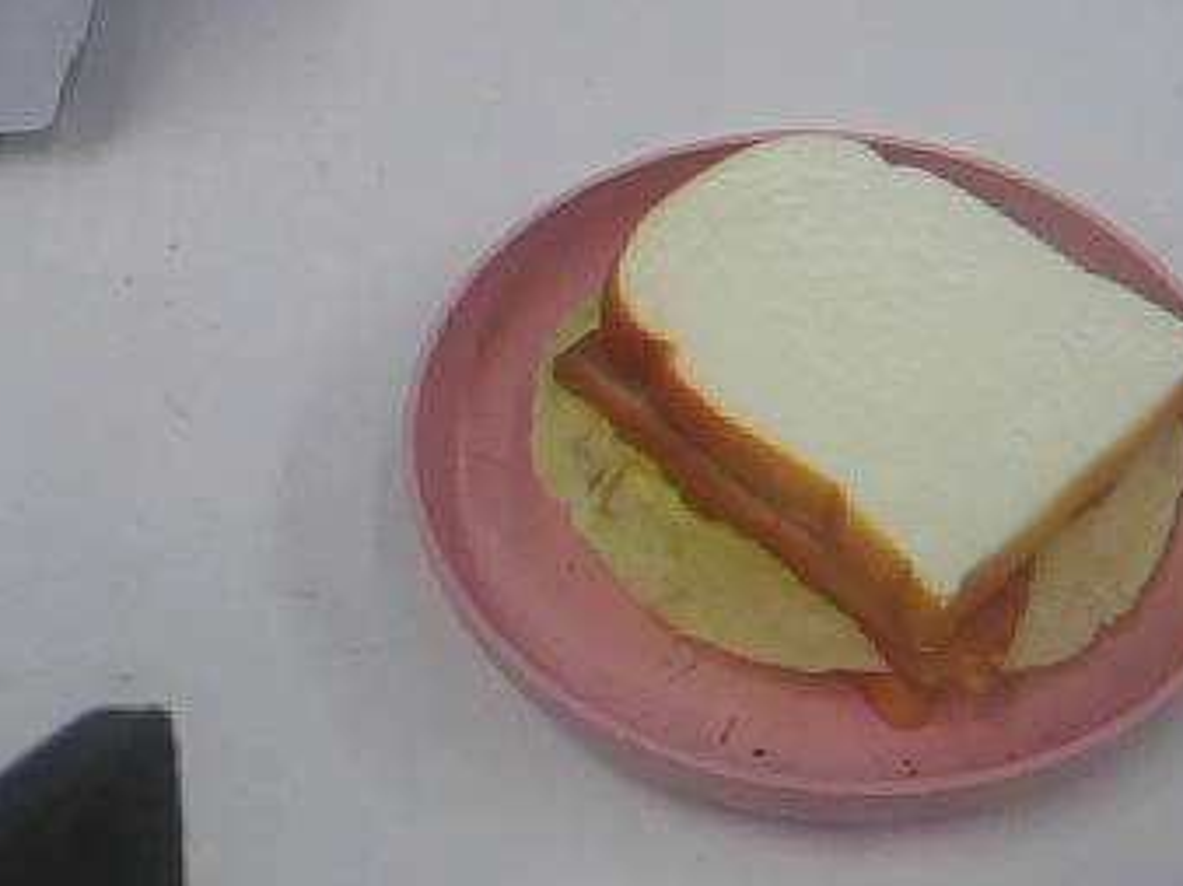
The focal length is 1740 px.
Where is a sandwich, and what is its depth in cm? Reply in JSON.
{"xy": [859, 372], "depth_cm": 40.7}
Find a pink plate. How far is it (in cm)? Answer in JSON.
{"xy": [743, 737], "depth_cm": 39.5}
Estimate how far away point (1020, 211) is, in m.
0.468
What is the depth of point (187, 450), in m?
0.453
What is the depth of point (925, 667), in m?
0.382
